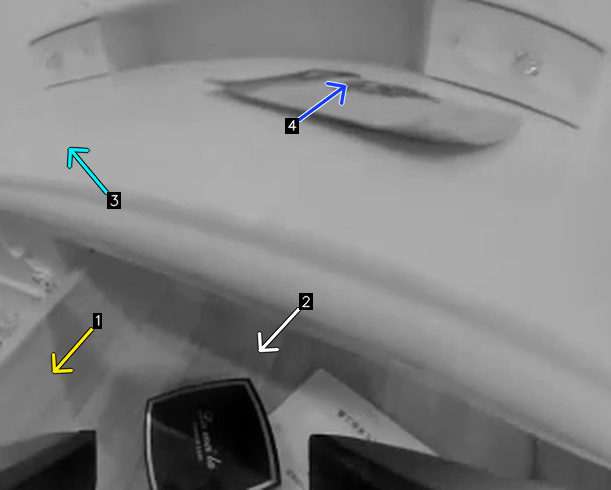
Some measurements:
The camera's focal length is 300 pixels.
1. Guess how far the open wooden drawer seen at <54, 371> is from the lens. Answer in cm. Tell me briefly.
About 10.8 centimeters from the camera.
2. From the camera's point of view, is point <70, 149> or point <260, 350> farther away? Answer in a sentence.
Point <260, 350> is deeper.
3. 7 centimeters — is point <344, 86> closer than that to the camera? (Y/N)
N
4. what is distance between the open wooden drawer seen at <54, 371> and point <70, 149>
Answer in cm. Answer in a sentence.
I'd say 11.4 centimeters.
